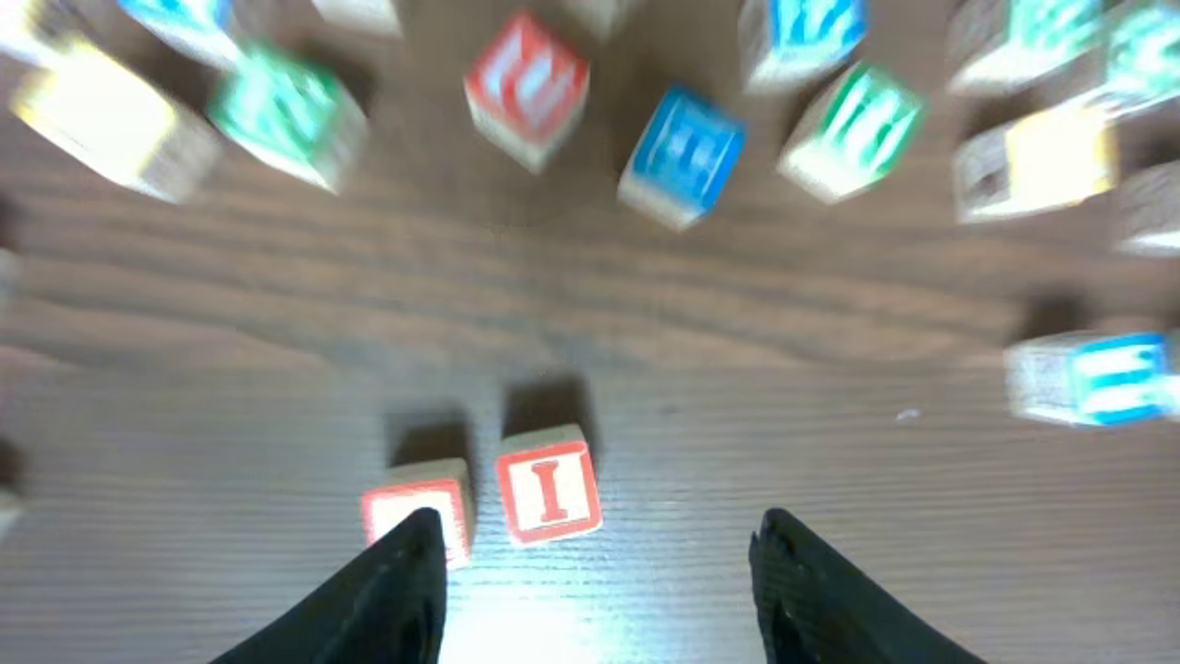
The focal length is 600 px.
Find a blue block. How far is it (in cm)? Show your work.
Location: (694, 141)
Opposite edges: (667, 194), (711, 107)
Size in the image = sqrt((711 - 667)^2 + (194 - 107)^2) = 97 px
Physical size ≈ 3.3 cm
Depth = focal length * physical size / size in the image = 600 * 3.3 / 97 = 20.4 cm
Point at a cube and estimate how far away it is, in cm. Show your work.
Location: (542, 463)
Opposite edges: (502, 495), (594, 476)
Size in the image = sqrt((594 - 502)^2 + (495 - 476)^2) = 94 px
Physical size ≈ 3.1 cm
Depth = focal length * physical size / size in the image = 600 * 3.1 / 94 = 19.8 cm
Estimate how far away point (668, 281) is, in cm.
22.9
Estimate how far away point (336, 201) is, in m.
0.215
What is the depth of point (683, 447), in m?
0.231
